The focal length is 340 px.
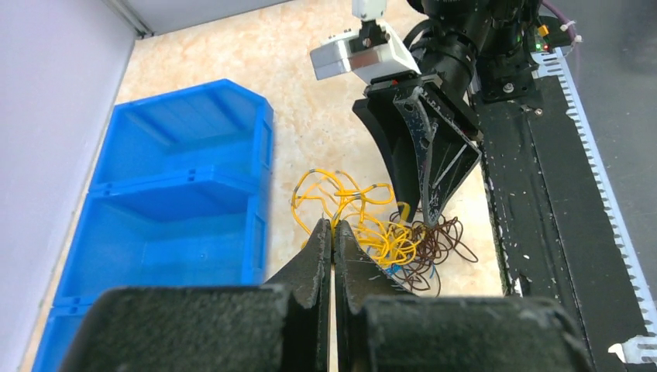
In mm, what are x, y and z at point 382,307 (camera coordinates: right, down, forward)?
(5, 12, 33)

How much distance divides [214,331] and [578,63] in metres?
0.58

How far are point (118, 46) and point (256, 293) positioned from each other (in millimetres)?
961

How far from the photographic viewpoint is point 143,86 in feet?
2.35

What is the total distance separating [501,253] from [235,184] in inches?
13.45

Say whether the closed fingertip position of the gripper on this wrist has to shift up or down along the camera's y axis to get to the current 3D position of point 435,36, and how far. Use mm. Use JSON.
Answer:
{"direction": "up", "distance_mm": 151}

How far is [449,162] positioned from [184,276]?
0.41 metres

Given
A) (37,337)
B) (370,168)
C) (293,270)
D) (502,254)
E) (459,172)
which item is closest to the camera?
(293,270)

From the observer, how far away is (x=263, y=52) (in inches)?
25.71

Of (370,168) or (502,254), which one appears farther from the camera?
(370,168)

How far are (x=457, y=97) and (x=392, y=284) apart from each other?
0.754 feet

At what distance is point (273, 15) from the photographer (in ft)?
2.26

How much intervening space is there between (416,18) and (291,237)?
0.43 m

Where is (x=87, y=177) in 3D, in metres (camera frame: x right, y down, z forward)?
(-0.494, -0.018, 0.664)

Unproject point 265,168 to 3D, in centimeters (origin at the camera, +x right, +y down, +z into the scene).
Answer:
(-10.1, -2.6, 49.5)

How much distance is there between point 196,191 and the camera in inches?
17.46

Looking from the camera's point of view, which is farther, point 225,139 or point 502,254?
point 225,139

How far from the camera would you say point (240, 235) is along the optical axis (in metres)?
0.50

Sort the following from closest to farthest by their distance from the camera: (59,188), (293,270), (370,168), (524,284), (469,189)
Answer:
(293,270)
(524,284)
(469,189)
(370,168)
(59,188)

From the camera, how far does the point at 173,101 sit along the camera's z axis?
0.51 metres

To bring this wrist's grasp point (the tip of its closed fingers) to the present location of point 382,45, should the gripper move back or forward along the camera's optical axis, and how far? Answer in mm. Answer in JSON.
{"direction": "forward", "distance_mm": 89}

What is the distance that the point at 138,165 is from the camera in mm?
545

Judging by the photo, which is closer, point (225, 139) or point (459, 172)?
point (459, 172)

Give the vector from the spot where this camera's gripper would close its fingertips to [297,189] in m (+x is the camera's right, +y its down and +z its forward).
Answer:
(-0.055, -0.014, 0.356)

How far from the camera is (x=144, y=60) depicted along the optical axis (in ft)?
2.47

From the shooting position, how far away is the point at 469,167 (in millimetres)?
299

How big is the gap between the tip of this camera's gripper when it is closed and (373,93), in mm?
169
